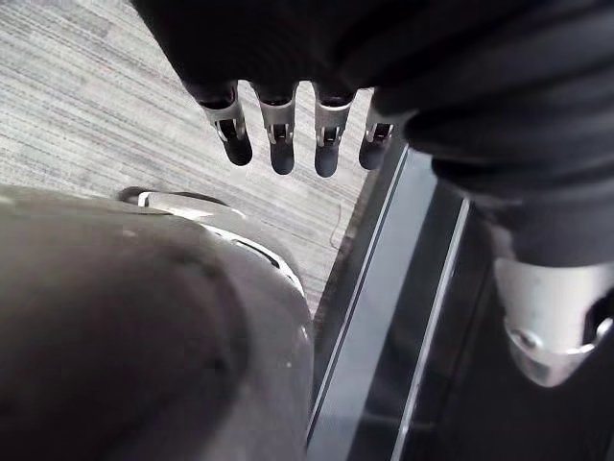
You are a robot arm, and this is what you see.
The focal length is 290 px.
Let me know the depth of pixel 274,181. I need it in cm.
Maybe 64.3 cm.

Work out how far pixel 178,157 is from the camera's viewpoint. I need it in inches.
Close to 22.1 in.

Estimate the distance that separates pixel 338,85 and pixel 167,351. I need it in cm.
~11.1 cm

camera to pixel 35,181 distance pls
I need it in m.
Roughly 0.476 m from the viewpoint.

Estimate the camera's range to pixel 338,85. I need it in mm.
89 mm from the camera.

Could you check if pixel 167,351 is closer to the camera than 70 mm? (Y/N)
N

